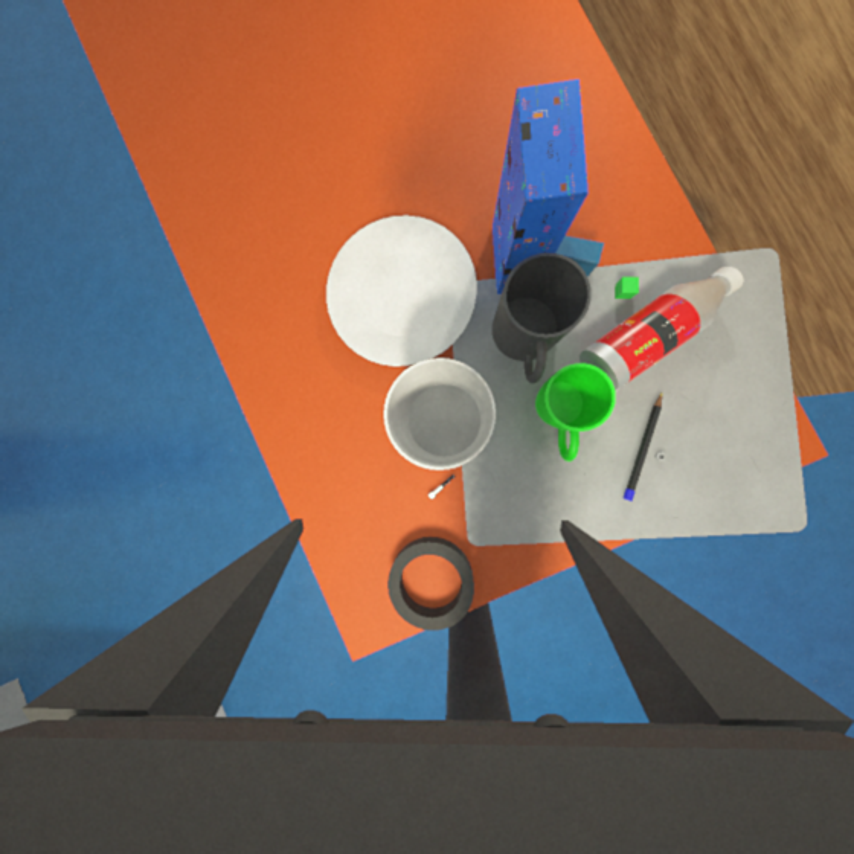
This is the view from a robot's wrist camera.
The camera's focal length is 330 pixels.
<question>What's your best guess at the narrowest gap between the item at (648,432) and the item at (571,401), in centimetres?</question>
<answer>7.4</answer>
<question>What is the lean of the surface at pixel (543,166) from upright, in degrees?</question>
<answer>90</answer>
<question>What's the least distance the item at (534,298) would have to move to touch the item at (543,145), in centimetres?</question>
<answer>0.6</answer>
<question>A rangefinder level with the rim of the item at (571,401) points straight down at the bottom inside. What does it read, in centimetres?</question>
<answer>6.5</answer>
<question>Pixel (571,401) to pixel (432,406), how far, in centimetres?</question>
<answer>17.3</answer>
